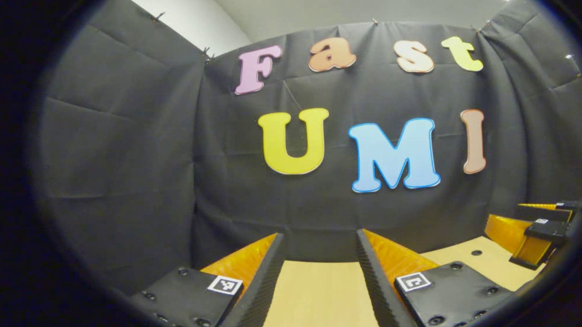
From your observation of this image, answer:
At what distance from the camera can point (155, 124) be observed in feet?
2.649

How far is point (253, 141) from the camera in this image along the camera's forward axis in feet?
3.412

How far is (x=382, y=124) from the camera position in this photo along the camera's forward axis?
32.81 inches

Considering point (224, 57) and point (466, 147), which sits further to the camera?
point (224, 57)

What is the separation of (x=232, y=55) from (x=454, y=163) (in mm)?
1693

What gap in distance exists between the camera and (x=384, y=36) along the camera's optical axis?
79.1cm

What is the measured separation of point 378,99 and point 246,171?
837mm

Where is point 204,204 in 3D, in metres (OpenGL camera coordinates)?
(-0.518, -0.282, -1.009)

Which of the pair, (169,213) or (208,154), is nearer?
(169,213)

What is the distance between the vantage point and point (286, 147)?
0.996 m

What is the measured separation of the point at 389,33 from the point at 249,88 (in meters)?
1.003

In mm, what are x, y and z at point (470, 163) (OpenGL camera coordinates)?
(925, -30, -643)

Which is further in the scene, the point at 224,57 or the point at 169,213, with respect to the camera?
the point at 224,57

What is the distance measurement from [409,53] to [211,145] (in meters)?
1.355

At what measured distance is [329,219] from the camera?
895 millimetres

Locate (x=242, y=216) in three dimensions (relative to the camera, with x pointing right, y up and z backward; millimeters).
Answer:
(-278, -339, -998)

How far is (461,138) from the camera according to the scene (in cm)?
66.9

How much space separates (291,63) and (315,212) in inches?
39.60

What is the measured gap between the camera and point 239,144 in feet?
3.486

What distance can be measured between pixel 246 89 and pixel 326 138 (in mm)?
649

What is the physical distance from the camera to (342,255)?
87.5 centimetres
